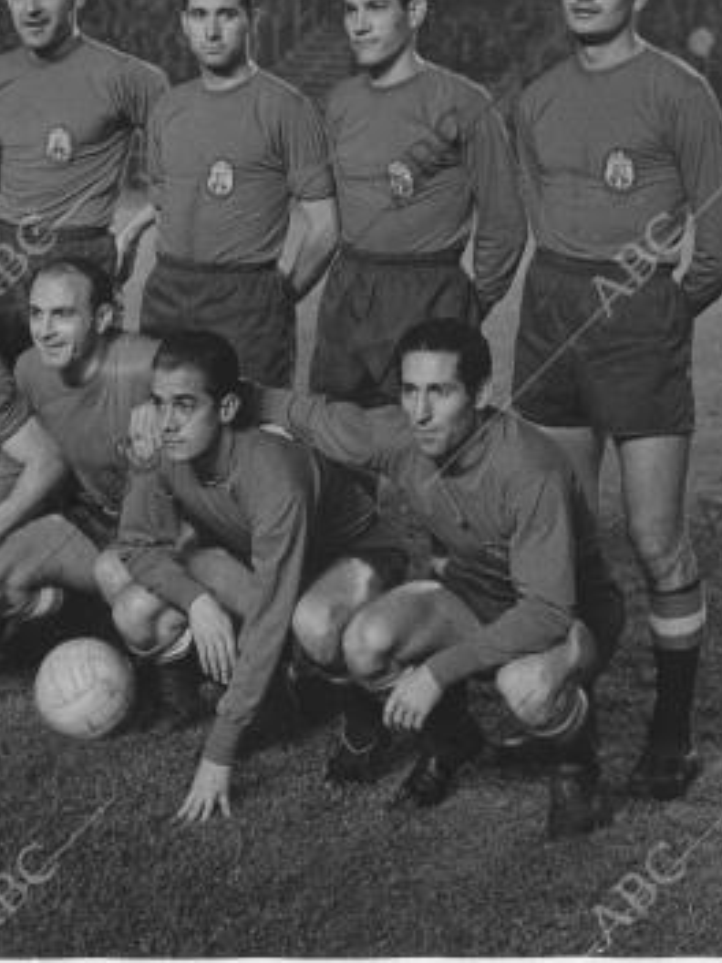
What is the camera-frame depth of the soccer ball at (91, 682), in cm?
357.8
